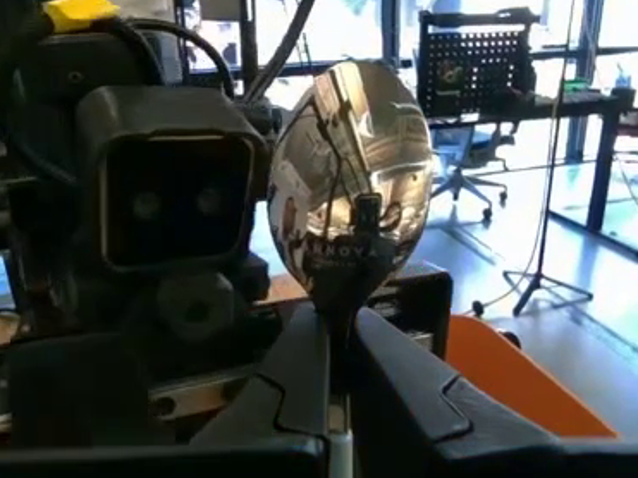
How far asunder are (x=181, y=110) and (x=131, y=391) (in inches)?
3.19

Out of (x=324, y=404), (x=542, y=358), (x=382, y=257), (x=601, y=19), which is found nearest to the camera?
(x=324, y=404)

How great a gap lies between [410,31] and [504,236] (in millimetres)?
1398

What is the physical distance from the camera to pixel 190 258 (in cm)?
16.9

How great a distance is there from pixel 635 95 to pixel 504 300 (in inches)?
43.65

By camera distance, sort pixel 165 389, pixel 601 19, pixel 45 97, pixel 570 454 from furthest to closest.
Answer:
1. pixel 601 19
2. pixel 45 97
3. pixel 165 389
4. pixel 570 454

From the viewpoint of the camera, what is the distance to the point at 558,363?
6.660 ft

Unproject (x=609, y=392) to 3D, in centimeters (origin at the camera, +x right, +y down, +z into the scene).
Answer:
(95.0, 50.5, 186.8)

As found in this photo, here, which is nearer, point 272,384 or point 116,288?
point 272,384

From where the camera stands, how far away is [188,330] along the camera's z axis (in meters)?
0.17

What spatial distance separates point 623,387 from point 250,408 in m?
2.15

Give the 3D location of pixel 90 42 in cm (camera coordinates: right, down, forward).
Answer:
(-8.4, -7.2, 19.9)

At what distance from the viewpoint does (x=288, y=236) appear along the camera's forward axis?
3.99 inches

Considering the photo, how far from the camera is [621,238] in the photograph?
3007mm

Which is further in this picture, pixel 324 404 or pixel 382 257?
pixel 382 257

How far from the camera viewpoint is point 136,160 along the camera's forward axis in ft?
0.49

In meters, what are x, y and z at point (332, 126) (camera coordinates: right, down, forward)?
(0.002, -0.020, 0.100)

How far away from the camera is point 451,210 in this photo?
3552 millimetres

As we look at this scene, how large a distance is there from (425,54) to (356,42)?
4.650ft

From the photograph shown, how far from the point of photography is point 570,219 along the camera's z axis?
10.626 feet

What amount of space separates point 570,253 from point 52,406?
3.08 metres

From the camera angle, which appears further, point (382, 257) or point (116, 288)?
point (116, 288)

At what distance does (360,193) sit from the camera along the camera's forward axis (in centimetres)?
9.5
